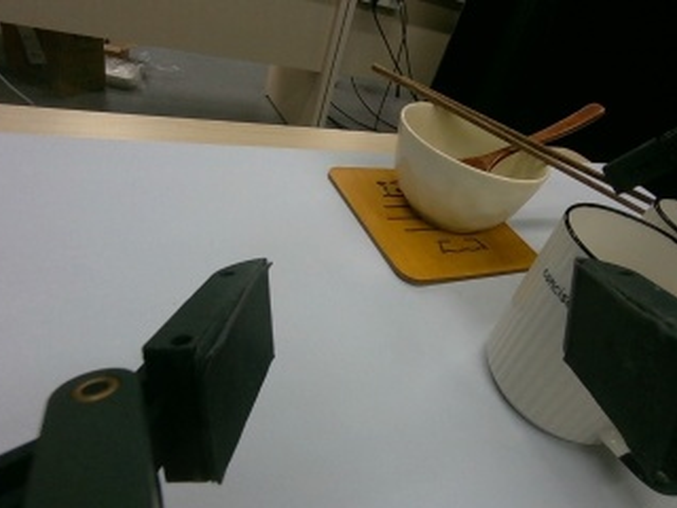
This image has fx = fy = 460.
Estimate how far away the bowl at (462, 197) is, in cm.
33.2
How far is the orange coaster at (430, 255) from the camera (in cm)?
34.2
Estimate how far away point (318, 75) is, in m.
1.696
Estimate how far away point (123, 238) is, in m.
0.249
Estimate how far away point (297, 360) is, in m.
0.221
